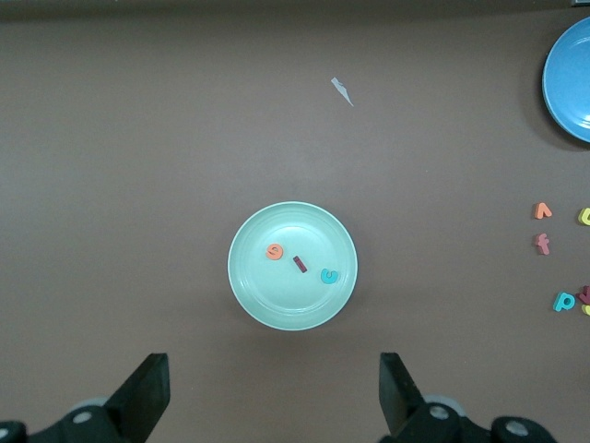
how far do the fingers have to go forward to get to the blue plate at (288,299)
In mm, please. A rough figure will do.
396
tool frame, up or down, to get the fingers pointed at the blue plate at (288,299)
down
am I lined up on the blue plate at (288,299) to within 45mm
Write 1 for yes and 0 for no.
0
